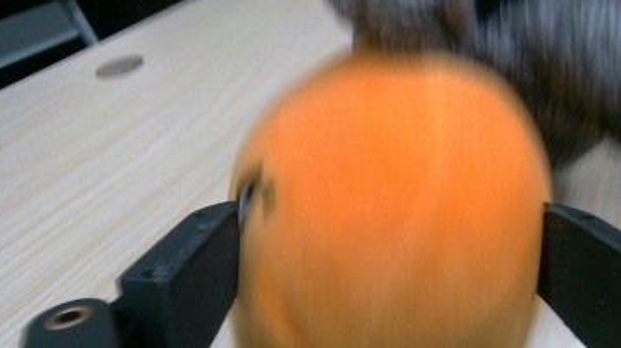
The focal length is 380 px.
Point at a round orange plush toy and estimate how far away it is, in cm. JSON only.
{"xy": [390, 190], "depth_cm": 9.7}
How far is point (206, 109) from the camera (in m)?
0.32
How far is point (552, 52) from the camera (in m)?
0.12
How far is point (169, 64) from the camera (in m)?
0.39
